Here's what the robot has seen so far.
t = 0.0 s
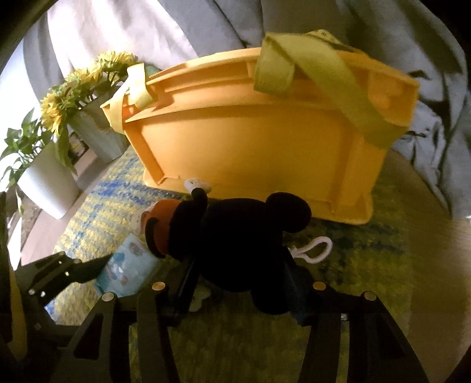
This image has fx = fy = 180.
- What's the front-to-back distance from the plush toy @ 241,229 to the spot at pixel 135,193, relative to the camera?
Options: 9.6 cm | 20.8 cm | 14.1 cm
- 14.1 cm
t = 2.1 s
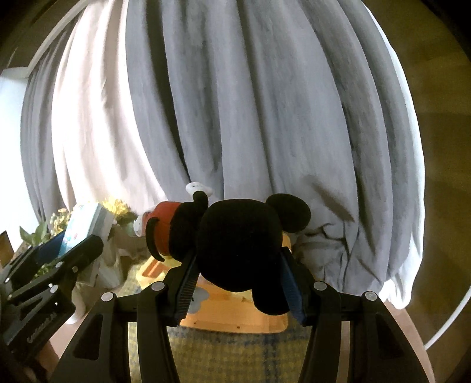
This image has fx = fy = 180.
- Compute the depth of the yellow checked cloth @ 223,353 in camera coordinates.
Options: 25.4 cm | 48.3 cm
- 25.4 cm
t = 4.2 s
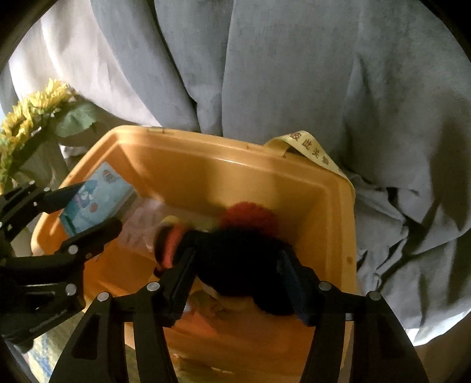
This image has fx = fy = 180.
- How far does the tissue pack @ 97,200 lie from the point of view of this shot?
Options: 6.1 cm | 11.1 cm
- 11.1 cm
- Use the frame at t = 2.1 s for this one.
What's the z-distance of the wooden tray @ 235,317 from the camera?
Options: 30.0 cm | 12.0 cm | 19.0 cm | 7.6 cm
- 30.0 cm
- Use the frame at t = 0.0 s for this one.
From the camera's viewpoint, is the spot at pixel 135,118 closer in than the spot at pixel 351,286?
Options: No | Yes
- No
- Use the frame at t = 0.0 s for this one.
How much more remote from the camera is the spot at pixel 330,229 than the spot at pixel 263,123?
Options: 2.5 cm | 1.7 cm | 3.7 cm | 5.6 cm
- 3.7 cm
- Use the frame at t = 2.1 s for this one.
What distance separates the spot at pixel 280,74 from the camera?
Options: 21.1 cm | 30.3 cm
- 30.3 cm
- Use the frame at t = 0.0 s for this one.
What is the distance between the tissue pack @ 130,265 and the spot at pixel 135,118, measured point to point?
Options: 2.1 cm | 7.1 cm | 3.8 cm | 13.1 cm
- 13.1 cm
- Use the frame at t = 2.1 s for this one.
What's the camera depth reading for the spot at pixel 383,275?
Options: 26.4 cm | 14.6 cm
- 26.4 cm
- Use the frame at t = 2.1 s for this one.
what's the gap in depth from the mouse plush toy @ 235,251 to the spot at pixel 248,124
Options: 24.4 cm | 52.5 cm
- 24.4 cm
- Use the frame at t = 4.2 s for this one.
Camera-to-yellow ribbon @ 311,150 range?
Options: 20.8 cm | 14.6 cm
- 14.6 cm
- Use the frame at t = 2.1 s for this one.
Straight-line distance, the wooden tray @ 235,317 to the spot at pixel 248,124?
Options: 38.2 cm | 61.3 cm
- 38.2 cm
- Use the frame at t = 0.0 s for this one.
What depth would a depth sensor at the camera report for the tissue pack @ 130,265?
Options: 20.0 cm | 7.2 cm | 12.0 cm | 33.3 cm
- 12.0 cm
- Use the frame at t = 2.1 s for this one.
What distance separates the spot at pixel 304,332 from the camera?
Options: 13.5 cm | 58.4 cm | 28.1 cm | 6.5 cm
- 28.1 cm
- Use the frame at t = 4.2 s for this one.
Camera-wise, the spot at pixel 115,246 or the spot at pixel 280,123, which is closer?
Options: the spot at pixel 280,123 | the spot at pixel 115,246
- the spot at pixel 280,123
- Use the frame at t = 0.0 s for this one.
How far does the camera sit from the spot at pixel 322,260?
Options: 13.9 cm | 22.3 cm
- 13.9 cm
